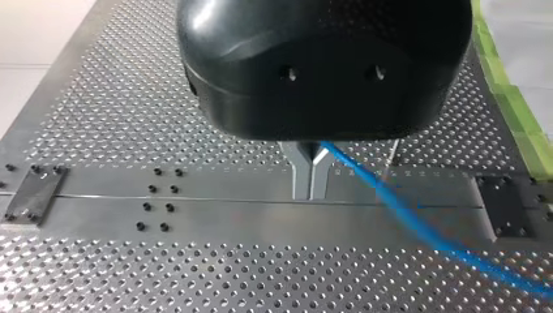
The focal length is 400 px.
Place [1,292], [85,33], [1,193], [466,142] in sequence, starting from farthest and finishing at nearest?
1. [85,33]
2. [466,142]
3. [1,193]
4. [1,292]

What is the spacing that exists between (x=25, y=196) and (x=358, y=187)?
449mm

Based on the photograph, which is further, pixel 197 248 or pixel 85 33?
pixel 85 33

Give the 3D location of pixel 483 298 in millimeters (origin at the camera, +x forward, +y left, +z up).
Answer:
(450, -229, -146)

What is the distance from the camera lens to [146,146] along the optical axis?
59.9 cm

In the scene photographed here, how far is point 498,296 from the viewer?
0.450 metres

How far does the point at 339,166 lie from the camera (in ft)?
1.894

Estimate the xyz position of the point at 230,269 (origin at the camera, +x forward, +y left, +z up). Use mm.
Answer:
(475, 61, -120)

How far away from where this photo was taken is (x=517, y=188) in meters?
0.548

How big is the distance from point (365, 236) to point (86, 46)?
0.641m

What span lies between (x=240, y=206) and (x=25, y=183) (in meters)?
0.299

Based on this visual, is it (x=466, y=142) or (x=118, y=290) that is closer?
(x=118, y=290)

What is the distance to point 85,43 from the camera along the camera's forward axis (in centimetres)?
77.5

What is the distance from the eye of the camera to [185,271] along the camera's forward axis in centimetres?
46.7

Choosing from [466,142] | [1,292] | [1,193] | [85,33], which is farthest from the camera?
[85,33]

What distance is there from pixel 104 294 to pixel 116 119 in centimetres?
29.7

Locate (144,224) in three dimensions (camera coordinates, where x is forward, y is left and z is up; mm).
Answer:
(509, 175, -72)

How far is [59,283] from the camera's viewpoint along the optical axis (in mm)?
457

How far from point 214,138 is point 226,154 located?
3.9 centimetres

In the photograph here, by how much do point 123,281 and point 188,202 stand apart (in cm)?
12.5

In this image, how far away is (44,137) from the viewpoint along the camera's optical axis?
61.0 centimetres

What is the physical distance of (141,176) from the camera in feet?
1.839

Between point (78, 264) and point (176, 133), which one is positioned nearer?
point (78, 264)
